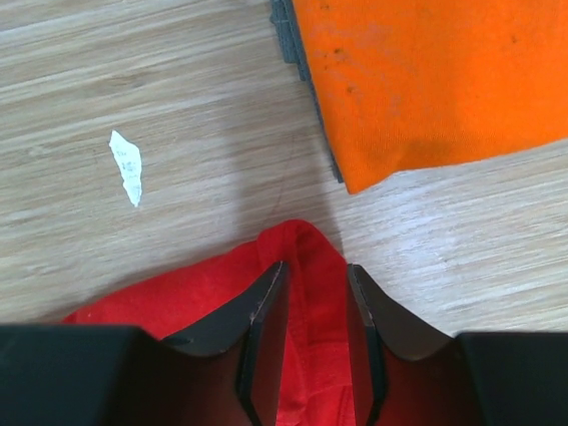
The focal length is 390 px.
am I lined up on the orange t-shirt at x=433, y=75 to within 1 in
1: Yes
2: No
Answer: 2
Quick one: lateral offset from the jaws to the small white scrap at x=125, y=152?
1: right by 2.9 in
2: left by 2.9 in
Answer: 2
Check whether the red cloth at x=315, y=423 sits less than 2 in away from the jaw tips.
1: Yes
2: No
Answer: 2
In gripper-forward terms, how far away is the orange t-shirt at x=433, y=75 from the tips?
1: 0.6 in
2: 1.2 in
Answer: 2
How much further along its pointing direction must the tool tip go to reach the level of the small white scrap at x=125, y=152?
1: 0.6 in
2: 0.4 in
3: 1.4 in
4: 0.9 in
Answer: 3
